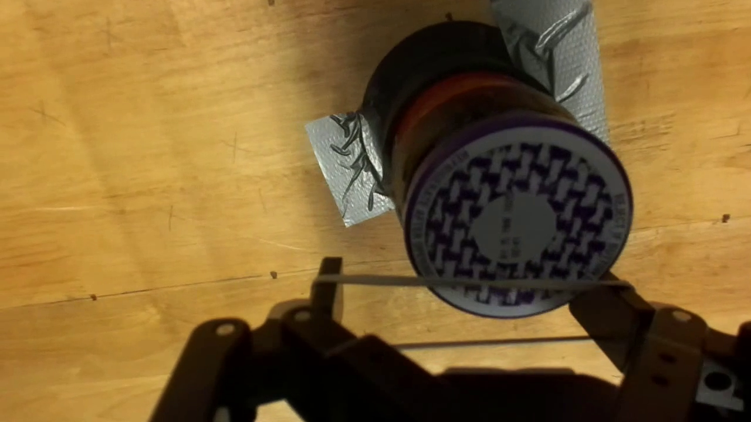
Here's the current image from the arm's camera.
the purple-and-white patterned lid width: 2.5 inches.
